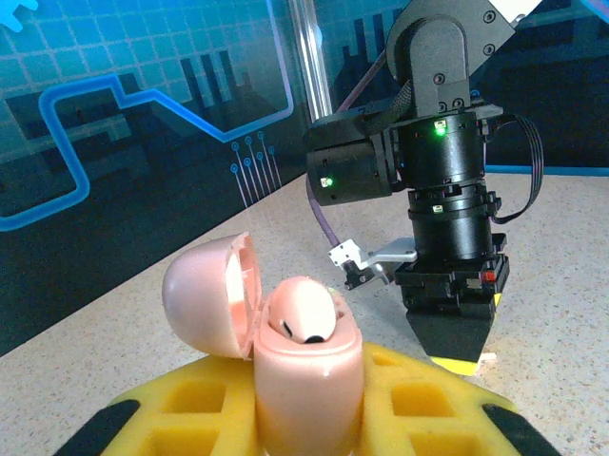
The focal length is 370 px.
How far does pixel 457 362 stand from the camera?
0.901 feet

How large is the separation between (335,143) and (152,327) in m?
0.338

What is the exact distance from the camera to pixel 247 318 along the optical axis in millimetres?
68

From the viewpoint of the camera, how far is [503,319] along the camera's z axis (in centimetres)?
35.0

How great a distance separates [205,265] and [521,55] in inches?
28.34

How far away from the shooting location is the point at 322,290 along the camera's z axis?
0.220 ft

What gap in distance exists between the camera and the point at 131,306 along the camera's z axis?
51.5cm

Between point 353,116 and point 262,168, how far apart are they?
0.538 m

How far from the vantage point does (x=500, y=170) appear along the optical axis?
68.7 centimetres

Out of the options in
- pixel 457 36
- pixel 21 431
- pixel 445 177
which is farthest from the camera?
pixel 21 431

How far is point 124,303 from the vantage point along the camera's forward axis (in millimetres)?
527

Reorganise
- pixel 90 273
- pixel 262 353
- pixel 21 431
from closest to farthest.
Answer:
pixel 262 353
pixel 21 431
pixel 90 273

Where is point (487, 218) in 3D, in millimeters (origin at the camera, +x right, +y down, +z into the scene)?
(133, -6, 268)

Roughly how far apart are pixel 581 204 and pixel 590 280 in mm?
180

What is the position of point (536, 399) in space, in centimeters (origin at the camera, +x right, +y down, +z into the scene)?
(17.3, 12.9, 27.4)

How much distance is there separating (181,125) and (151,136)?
5.9 cm

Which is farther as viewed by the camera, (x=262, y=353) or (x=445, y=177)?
(x=445, y=177)

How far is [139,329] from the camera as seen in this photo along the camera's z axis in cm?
46.2

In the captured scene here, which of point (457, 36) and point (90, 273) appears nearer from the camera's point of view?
point (457, 36)

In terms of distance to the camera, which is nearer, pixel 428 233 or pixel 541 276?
pixel 428 233

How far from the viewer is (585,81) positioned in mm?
571

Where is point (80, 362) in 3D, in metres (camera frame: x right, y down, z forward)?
(-0.261, 0.158, 0.428)

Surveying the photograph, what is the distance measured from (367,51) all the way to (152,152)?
479 millimetres
